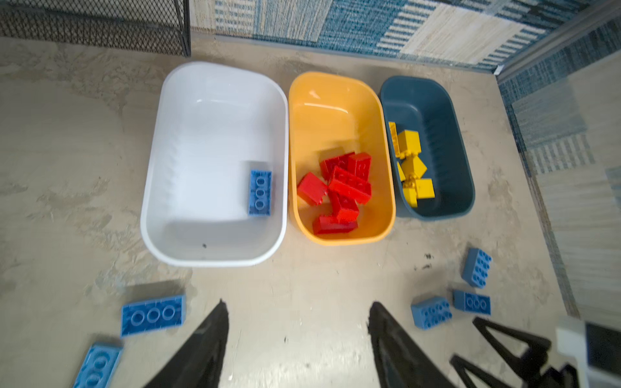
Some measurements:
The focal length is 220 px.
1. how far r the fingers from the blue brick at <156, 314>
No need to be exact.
Approximately 257 mm
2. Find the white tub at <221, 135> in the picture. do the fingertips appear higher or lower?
Lower
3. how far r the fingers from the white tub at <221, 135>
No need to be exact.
Approximately 304 mm
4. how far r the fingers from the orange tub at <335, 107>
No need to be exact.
Approximately 370 mm
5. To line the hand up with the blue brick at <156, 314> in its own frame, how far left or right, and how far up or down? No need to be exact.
Left: 169 mm, then down: 158 mm
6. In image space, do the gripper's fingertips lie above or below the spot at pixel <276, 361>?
Above
